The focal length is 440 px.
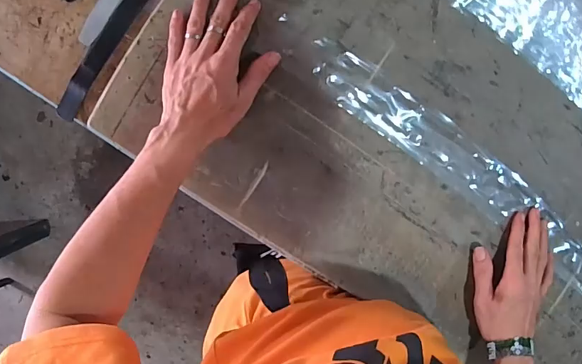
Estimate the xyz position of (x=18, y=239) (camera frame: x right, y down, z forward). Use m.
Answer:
(-0.858, 0.162, 1.180)

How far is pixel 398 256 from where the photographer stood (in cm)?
50.4

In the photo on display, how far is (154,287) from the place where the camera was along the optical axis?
136.7 centimetres

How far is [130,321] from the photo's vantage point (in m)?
1.346

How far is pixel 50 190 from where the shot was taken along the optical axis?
1318 millimetres

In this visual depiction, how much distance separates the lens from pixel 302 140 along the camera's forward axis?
48.6 centimetres

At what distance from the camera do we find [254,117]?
48.1cm

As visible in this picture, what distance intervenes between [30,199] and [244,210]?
1178 mm

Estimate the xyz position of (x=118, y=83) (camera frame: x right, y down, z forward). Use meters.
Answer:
(-0.198, -0.118, 0.473)

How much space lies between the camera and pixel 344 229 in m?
0.500

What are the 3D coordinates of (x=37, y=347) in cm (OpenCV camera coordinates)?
(-19.2, 12.1, 27.4)

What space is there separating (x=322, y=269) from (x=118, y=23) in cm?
38.7

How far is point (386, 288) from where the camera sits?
1.662 feet

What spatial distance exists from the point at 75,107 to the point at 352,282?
0.400 m

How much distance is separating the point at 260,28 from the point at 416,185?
25.1cm

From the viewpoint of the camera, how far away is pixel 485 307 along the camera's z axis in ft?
1.490

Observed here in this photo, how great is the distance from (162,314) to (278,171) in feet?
3.573
